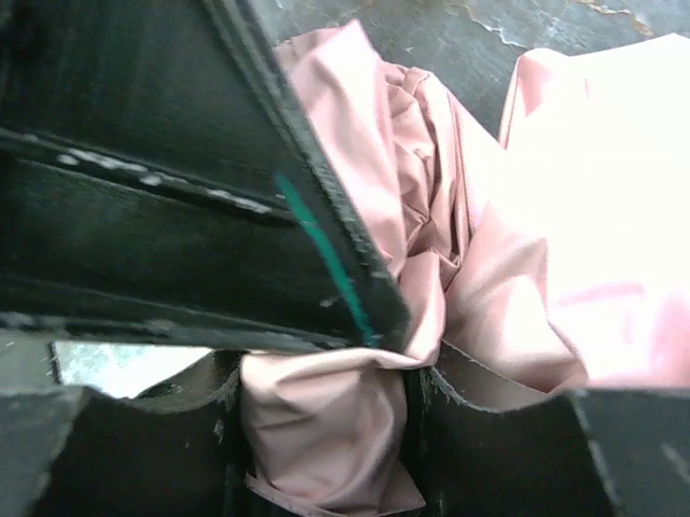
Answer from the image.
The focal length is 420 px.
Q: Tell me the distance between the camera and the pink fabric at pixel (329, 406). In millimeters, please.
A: 87 mm
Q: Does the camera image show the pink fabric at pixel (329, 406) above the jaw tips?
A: no
